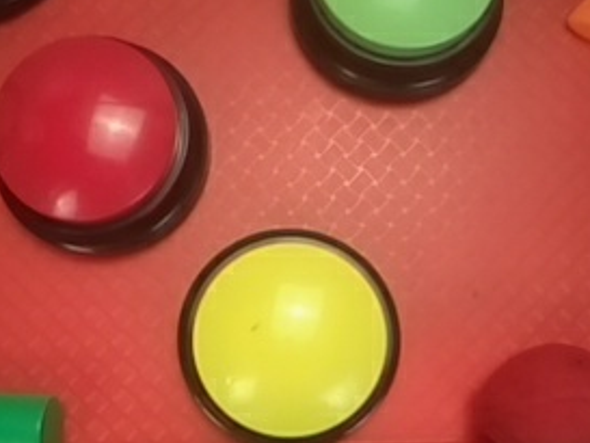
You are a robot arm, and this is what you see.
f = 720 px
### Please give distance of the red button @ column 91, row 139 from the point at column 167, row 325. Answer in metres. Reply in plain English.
They're about 0.078m apart.

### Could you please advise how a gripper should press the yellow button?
Push straight down, gently, near its centre.

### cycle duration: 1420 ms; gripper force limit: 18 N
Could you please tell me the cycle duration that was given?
The cycle duration given is 1420 ms.

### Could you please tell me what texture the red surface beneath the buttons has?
A raised, woven-looking crosshatch texture.

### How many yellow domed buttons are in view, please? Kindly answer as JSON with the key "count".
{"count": 1}

